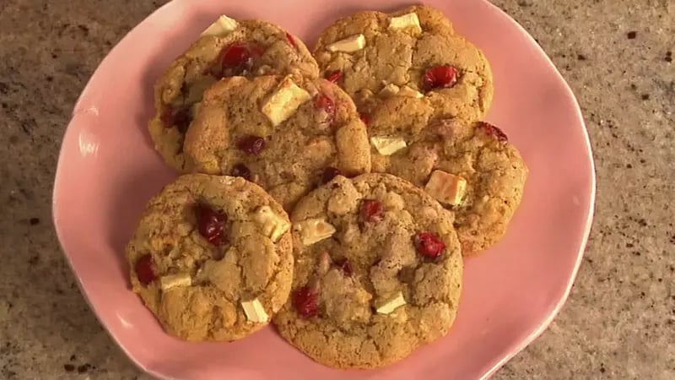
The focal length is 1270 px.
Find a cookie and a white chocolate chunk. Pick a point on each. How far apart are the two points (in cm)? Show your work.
Cookie: pixel (369, 273), depth: about 49.9 cm
White chocolate chunk: pixel (284, 101), depth: about 50.9 cm
Gap in the image plane: about 7.6 cm
Depth gap = 50.9 - 49.9 = 1.0 cm
Total distance = sqrt(gap in the image plane^2 + depth gap^2) = sqrt(7.6^2 + 1.0^2) = 7.7 cm
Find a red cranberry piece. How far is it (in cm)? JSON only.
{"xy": [211, 224], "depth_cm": 49.7}
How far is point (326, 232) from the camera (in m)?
0.499
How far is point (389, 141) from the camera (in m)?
0.518
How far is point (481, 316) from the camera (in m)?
0.520
